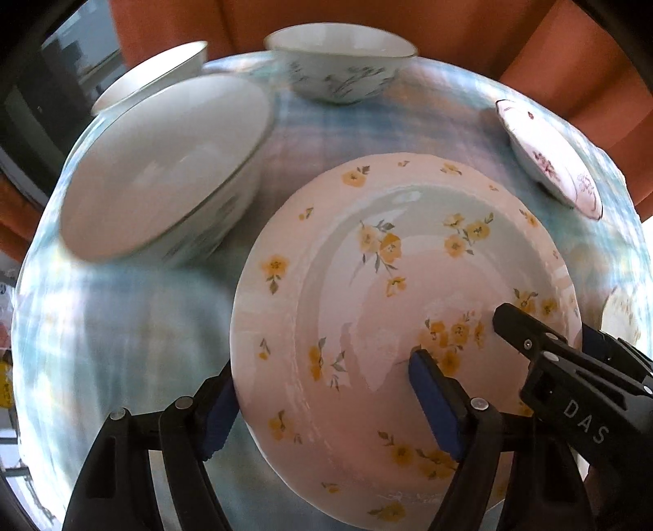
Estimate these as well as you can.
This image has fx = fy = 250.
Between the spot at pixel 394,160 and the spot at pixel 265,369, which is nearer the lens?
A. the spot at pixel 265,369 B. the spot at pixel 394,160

A

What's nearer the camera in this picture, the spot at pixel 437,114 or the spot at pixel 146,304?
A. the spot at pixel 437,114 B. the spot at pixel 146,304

B

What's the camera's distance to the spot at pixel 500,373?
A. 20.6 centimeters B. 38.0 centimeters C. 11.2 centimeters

C

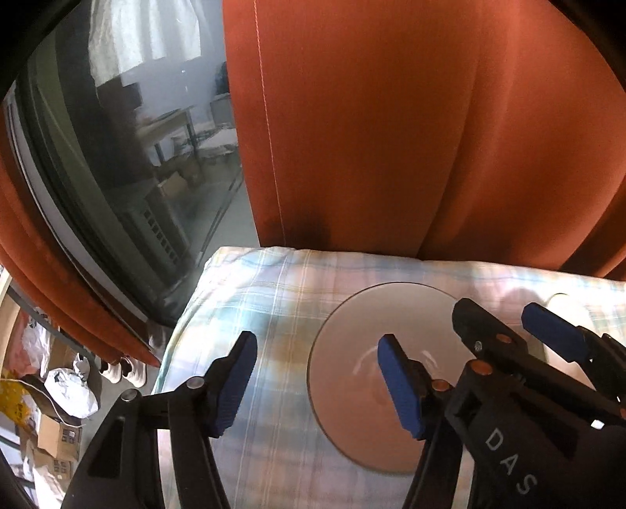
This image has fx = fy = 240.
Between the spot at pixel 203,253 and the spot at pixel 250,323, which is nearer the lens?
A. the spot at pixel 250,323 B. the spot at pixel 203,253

A

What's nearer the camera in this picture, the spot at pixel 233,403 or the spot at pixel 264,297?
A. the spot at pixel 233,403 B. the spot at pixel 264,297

A

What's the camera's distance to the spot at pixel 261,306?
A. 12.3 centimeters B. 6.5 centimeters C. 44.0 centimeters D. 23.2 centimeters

D

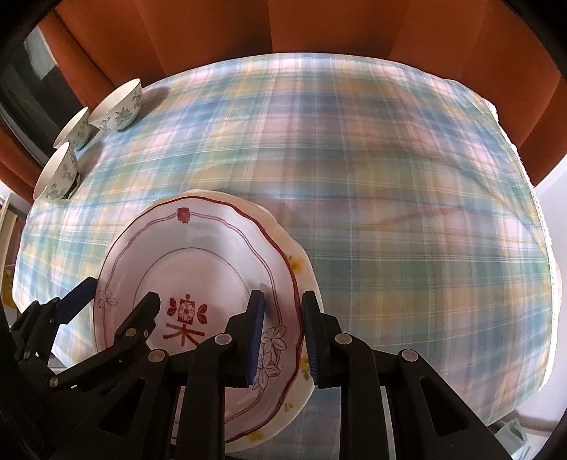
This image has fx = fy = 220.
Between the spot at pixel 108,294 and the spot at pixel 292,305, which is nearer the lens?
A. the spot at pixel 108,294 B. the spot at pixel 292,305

B

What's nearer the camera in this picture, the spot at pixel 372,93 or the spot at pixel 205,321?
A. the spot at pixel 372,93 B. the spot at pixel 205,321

B

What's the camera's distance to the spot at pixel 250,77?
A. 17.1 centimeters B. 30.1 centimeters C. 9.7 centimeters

B

